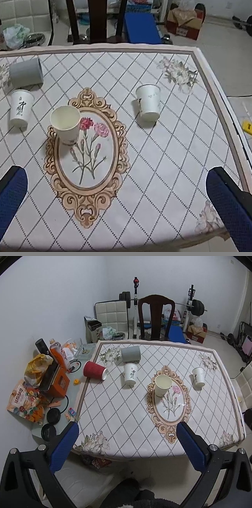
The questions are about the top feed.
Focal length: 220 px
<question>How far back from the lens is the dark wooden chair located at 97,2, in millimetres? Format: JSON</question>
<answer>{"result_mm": 1195}</answer>
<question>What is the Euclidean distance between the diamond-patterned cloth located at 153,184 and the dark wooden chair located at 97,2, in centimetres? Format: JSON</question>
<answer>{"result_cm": 117.3}</answer>
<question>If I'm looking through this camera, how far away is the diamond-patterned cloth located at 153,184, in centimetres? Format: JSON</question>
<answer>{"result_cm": 51.5}</answer>
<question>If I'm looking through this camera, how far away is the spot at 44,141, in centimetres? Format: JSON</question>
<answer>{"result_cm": 55.3}</answer>
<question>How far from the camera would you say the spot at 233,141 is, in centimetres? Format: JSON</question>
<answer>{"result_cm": 60.2}</answer>
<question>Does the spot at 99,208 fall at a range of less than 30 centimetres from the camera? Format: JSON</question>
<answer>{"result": false}</answer>
